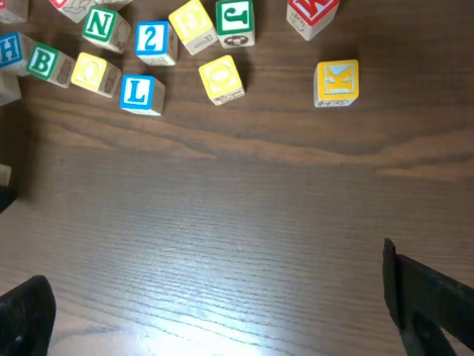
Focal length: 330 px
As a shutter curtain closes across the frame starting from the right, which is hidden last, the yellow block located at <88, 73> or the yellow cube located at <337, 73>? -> the yellow block
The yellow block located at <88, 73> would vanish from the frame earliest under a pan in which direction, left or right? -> right
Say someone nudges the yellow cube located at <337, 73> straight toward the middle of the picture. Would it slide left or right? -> left
